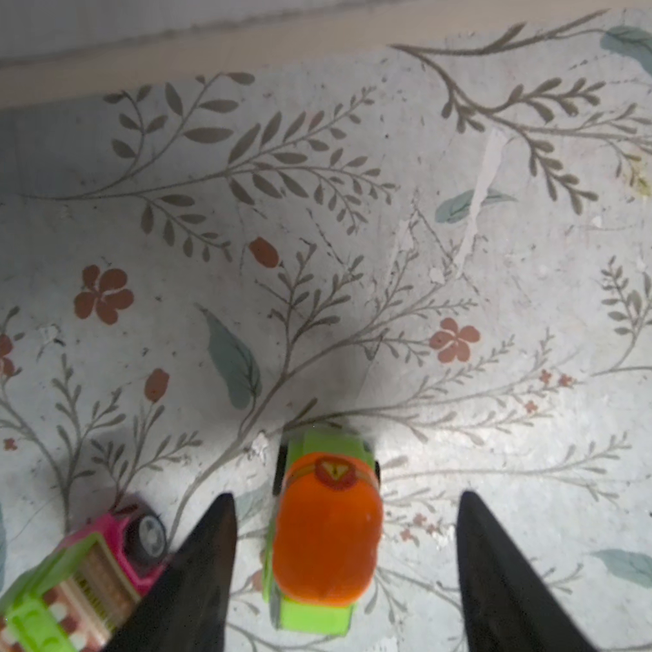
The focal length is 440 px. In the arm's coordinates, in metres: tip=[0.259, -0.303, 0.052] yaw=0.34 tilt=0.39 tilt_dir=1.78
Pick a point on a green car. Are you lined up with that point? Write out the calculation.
Green car: at (320, 558)
Going straight down, the gripper lands at: (339, 504)
Error right in the image ≈ -0.005 m
Error up in the image ≈ -0.011 m
Image right, in the arm's axes = (cos(yaw), sin(yaw)) = (cos(0.34), sin(0.34)) = (0.943, 0.333)
Image up, in the arm's axes = (-sin(yaw), cos(yaw)) = (-0.333, 0.943)
Move = error right × image right + error up × image up = -0.005 × (0.943, 0.333) + (-0.011) × (-0.333, 0.943) = (-0.001, -0.012) m
Goal = tip + move = (0.259, -0.303) + (-0.001, -0.012) = (0.258, -0.315) m
Distance to move = √((-0.001)² + (-0.012)²) = 0.012 m
Lined up (within 0.02 m)? 0.012 < 0.02, so yes
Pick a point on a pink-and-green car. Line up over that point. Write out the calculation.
Pink-and-green car: at (67, 604)
Going straight down, the gripper lands at: (339, 504)
Error right in the image ≈ -0.064 m
Error up in the image ≈ -0.022 m
Image right, in the arm's axes = (cos(yaw), sin(yaw)) = (cos(0.34), sin(0.34)) = (0.943, 0.333)
Image up, in the arm's axes = (-sin(yaw), cos(yaw)) = (-0.333, 0.943)
Move = error right × image right + error up × image up = -0.064 × (0.943, 0.333) + (-0.022) × (-0.333, 0.943) = (-0.053, -0.042) m
Goal = tip + move = (0.259, -0.303) + (-0.053, -0.042) = (0.206, -0.345) m
Distance to move = √((-0.053)² + (-0.042)²) = 0.068 m
Lined up already (within 0.02 m)? 0.068 ≥ 0.02, so no
